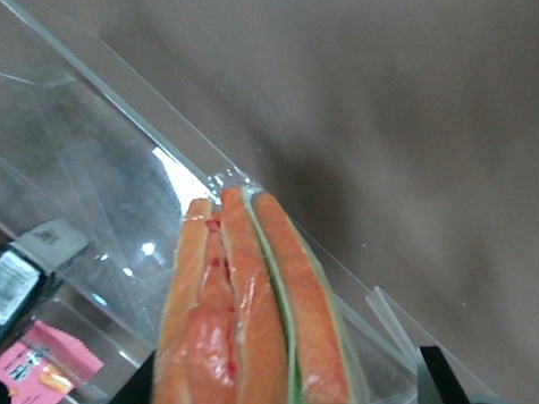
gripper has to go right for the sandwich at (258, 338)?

no

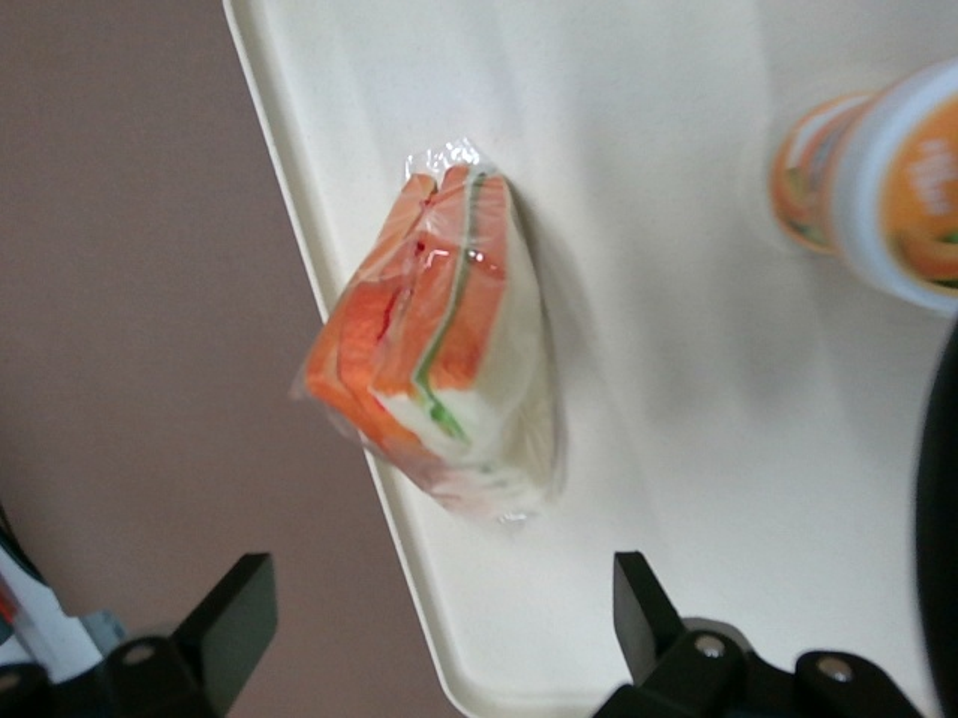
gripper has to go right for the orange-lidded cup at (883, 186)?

yes

